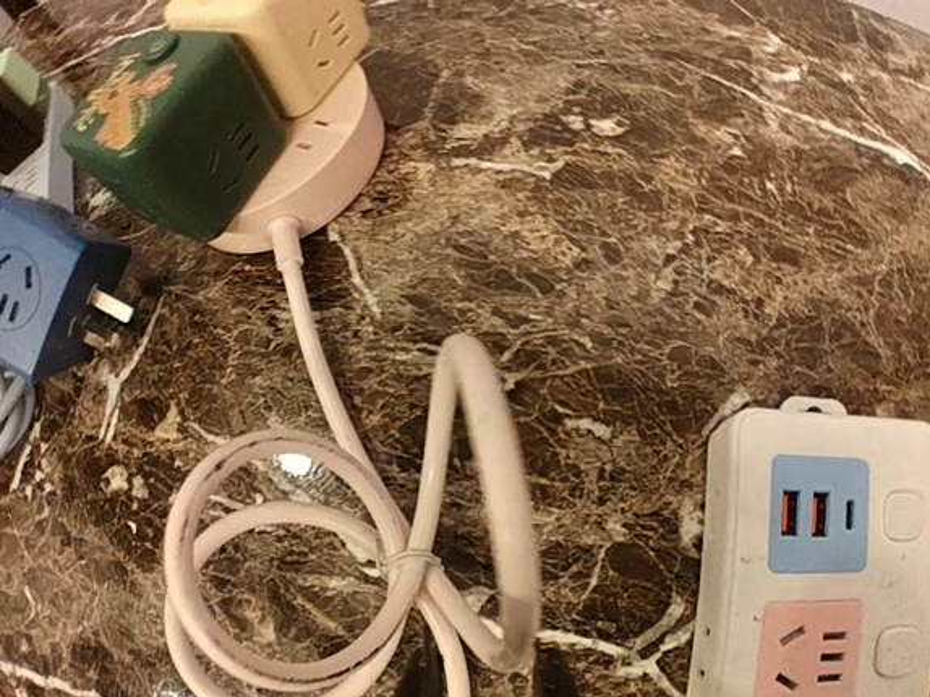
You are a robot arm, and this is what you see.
Operator check: the white plug near (x=822, y=550) left or right of TCP?
=> right
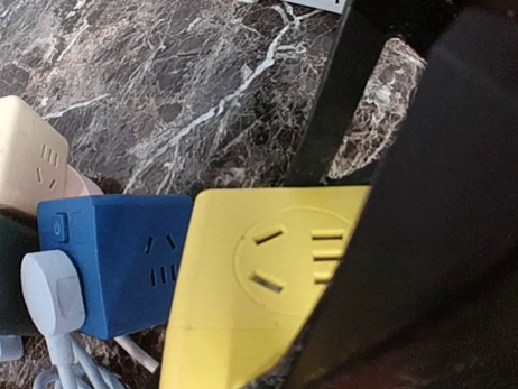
Operator check: the blue adapter near (x=122, y=240) left or right of TCP?
=> left
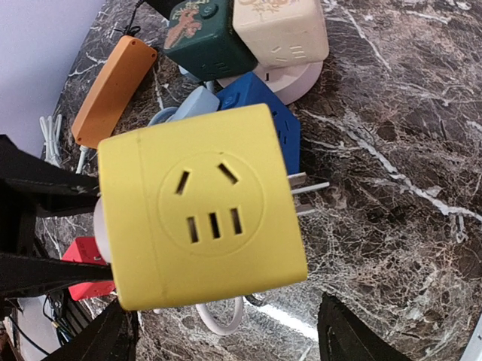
Operator check: the white plug near (x=285, y=34) left or right of TCP?
=> right
